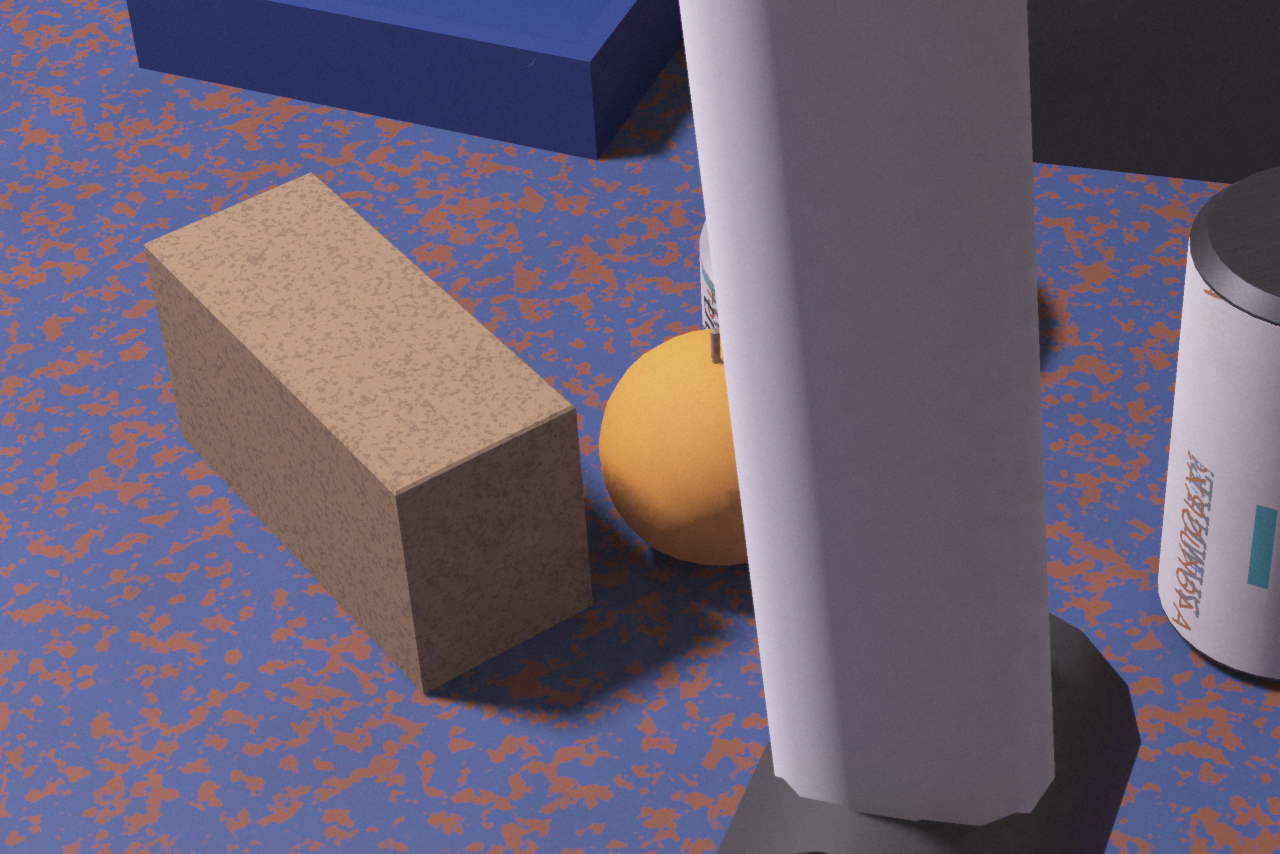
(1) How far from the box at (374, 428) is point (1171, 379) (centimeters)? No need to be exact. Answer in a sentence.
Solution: The 3D distance between point (1171, 379) and the box at (374, 428) comes to 25 centimetres.
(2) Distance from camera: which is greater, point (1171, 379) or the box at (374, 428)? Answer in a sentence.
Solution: Out of point (1171, 379) and the box at (374, 428), the one further from the camera is point (1171, 379).
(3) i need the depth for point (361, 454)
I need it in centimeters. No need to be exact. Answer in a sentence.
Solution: From the lens, point (361, 454) is about 72 centimetres away.
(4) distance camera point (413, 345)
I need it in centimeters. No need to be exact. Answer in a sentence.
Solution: Relative to the camera, point (413, 345) sits at a depth of 75 centimetres.
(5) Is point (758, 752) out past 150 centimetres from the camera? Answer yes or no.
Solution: no
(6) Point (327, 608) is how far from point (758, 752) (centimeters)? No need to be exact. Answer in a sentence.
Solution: From point (758, 752) to point (327, 608) it is 13 centimetres.
